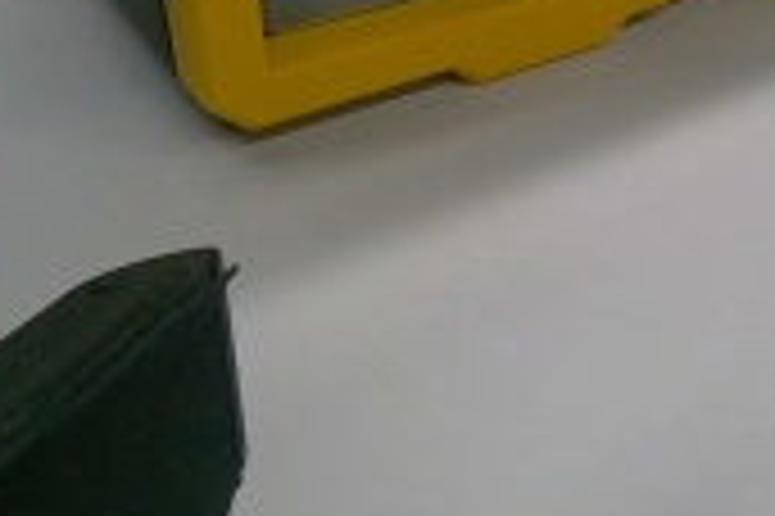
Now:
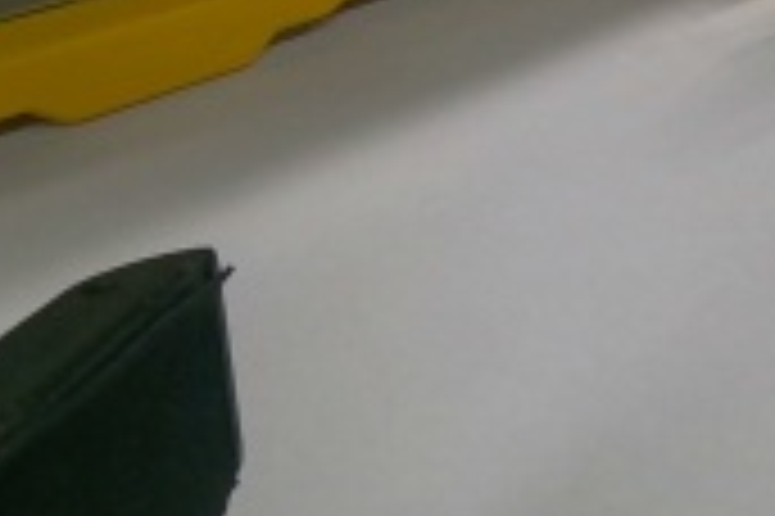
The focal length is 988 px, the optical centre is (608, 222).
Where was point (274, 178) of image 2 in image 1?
[649, 130]
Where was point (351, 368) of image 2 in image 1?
[755, 274]
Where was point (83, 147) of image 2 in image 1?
[491, 101]
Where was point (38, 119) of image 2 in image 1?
[456, 77]
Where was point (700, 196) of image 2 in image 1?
out of view
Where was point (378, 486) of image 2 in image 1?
out of view
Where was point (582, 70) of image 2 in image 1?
out of view
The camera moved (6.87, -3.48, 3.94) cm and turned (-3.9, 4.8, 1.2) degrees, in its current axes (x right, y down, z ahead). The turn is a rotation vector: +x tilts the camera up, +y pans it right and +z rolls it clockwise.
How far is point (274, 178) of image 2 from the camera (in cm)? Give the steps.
In image 1: (649, 130)
Lens distortion: small
With the camera's turn undone = (649, 130) rotated by (3.9, -4.8, -1.2) degrees = (563, 62)
Disparity in x = 563 − 274 = 289 px
Pixels from centre = 563 − 608 = -45 px
Depth = (focal length × move right − pixels from centre × move ahead) ÷ disparity = (988 × 6.87 − (-45) × 3.94) ÷ 289 = (6787.56 − (-177.3)) ÷ 289 = 6964.86 ÷ 289 = 24.1 cm
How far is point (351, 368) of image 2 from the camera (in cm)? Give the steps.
In image 1: (755, 274)
Lens distortion: small
With the camera's turn undone = (755, 274) rotated by (3.9, -4.8, -1.2) degrees = (671, 204)
Disparity in x = 671 − 351 = 320 px
Pixels from centre = 671 − 608 = 63 px
Depth = (focal length × move right − pixels from centre × move ahead) ÷ disparity = (988 × 6.87 − 63 × 3.94) ÷ 320 = (6787.56 − 248.22) ÷ 320 = 6539.34 ÷ 320 = 20.4 cm
